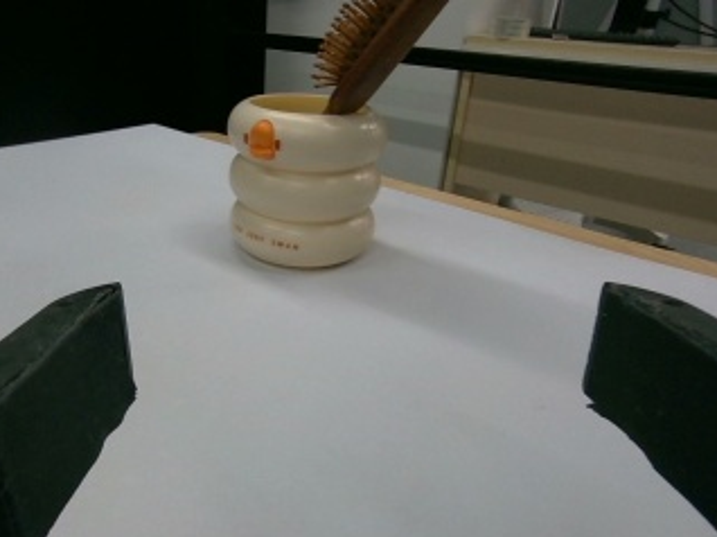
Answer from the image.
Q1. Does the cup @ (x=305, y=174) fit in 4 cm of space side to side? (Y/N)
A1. N

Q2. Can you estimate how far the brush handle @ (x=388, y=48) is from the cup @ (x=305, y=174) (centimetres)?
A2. approx 8.5 cm

